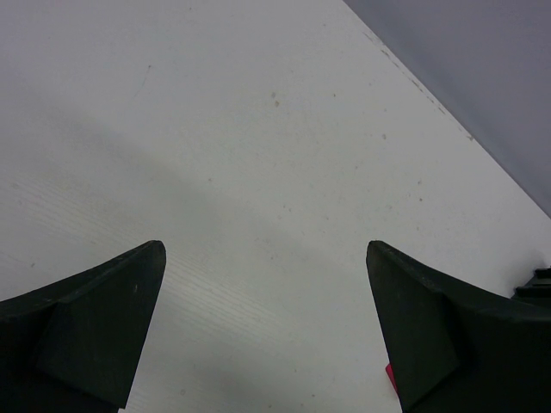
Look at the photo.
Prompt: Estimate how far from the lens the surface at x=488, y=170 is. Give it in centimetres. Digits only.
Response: 62.4

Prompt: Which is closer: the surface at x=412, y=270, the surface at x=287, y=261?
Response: surface at x=412, y=270

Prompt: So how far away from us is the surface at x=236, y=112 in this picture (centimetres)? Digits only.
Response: 36.3

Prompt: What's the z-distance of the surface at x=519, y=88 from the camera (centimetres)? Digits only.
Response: 53.2

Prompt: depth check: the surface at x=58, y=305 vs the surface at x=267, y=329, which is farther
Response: surface at x=267, y=329

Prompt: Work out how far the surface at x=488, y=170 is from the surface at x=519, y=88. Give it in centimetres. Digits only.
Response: 15.3

